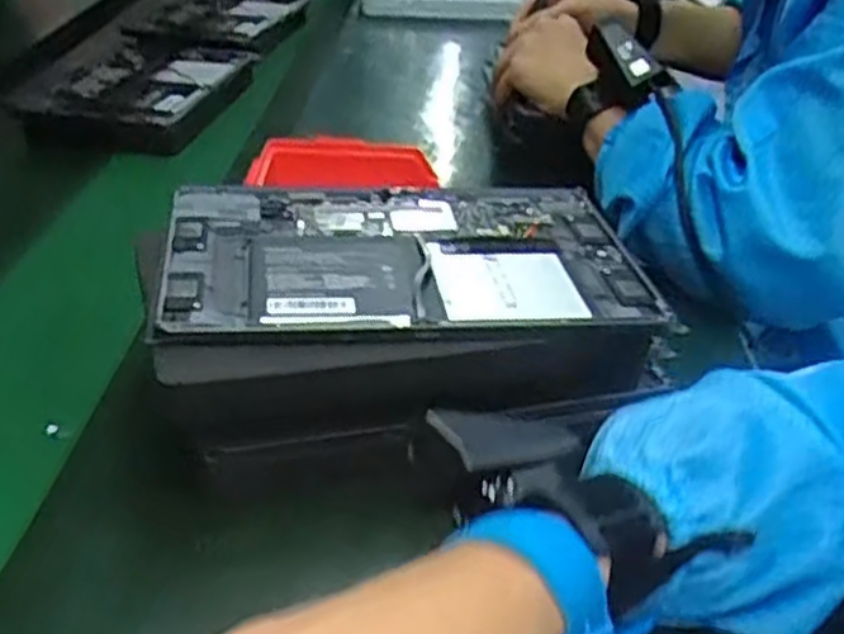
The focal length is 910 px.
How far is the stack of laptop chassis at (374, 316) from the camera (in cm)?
51.0
